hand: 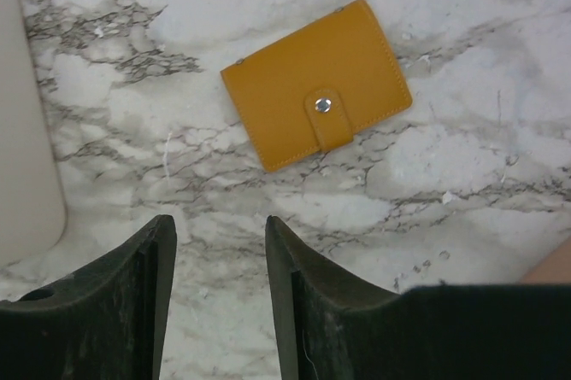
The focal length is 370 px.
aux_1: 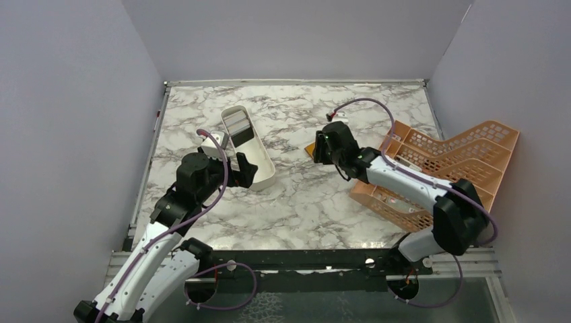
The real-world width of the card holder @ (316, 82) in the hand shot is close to 10 cm.
